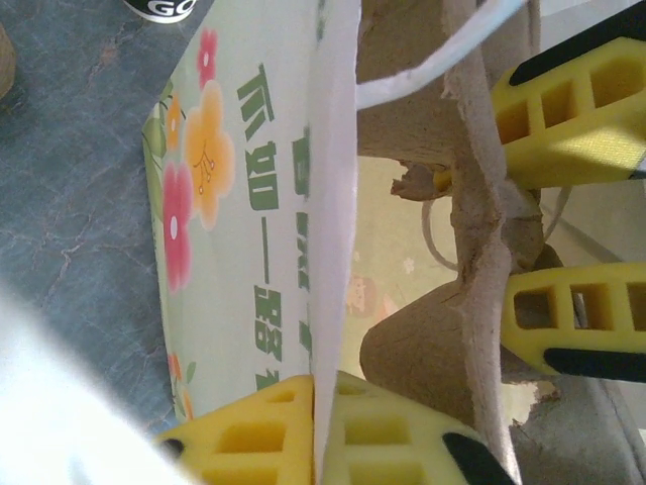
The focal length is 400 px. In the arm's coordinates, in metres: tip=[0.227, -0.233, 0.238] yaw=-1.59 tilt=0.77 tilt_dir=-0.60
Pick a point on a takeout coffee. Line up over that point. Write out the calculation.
Takeout coffee: at (165, 15)
Going straight down, the gripper lands at: (246, 361)
Offset right in the picture: about -0.027 m
Offset up in the picture: about 0.246 m
Picture right, in the arm's axes = (cos(yaw), sin(yaw)) = (cos(-1.59), sin(-1.59)) = (-0.019, -1.000)
Picture up, in the arm's axes = (-sin(yaw), cos(yaw)) = (1.000, -0.019)
Move = offset right * picture right + offset up * picture up = -0.027 * (-0.019, -1.000) + 0.246 * (1.000, -0.019) = (0.247, 0.022) m
New position = tip + move = (0.227, -0.233) + (0.247, 0.022) = (0.474, -0.211) m
Distance to move = sqrt(0.247^2 + 0.022^2) = 0.248 m
Lined up already (within 0.02 m)? 0.248 >= 0.02, so no
